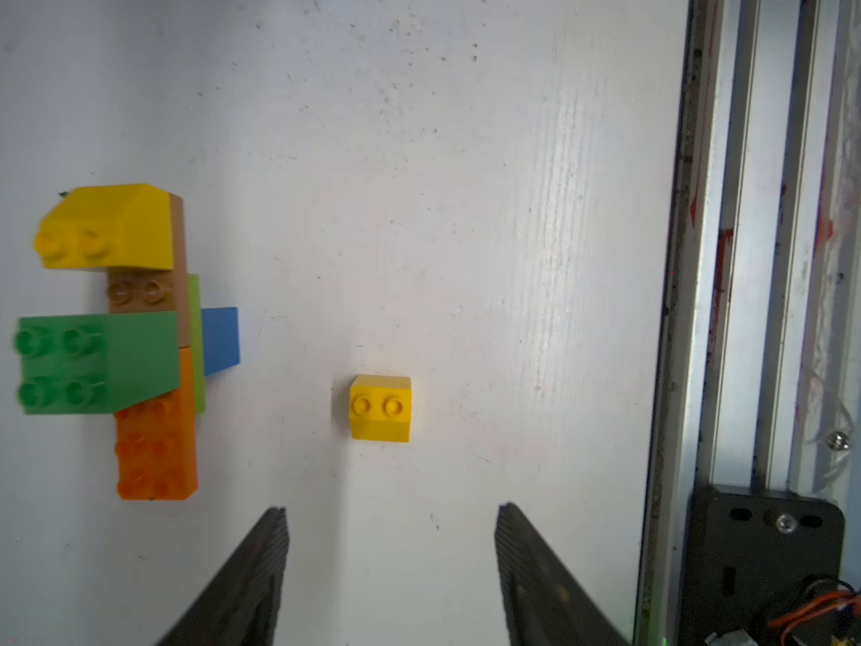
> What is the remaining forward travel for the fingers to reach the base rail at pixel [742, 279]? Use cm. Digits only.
12.1
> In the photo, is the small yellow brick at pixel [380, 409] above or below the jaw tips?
Above
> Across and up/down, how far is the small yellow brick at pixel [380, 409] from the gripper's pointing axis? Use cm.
left 0.3, down 3.4
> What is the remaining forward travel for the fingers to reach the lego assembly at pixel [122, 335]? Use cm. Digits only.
5.0
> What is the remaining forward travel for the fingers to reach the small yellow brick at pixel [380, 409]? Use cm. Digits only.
8.1
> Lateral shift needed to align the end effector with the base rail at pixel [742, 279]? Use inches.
right 7.6
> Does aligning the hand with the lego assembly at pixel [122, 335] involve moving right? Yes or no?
No
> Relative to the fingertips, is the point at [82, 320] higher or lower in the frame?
Higher
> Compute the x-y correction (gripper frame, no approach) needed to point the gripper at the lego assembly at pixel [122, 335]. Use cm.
left 9.4, up 2.4
